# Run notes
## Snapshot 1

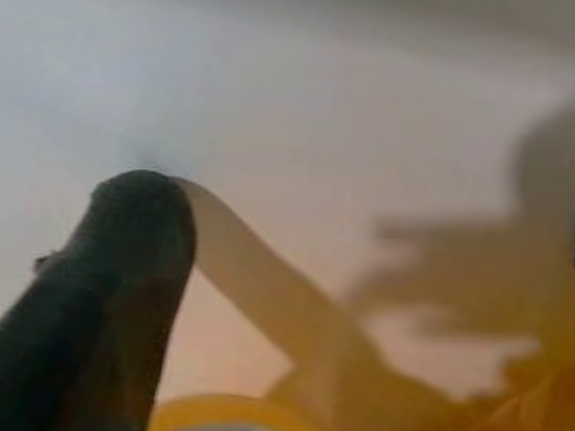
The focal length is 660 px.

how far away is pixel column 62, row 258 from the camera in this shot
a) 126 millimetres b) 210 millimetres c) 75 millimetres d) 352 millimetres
c
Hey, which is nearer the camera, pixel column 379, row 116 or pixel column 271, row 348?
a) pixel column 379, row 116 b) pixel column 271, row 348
a
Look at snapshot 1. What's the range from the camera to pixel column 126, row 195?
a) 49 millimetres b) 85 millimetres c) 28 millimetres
b
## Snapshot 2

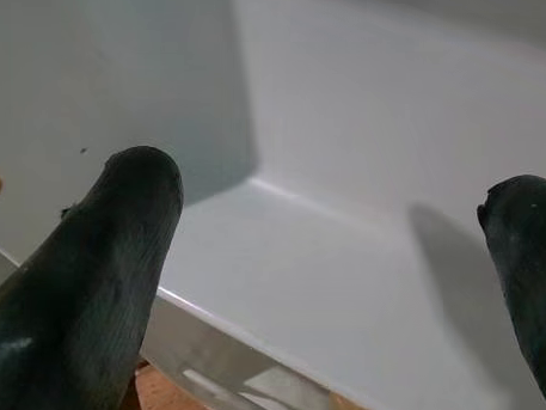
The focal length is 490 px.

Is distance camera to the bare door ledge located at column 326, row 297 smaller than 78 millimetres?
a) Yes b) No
b
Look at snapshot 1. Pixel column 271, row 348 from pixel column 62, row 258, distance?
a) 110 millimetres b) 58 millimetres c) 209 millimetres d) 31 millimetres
b
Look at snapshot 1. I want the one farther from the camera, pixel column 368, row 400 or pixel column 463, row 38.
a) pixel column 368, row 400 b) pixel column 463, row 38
a
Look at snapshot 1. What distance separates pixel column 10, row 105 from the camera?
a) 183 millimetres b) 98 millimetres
b
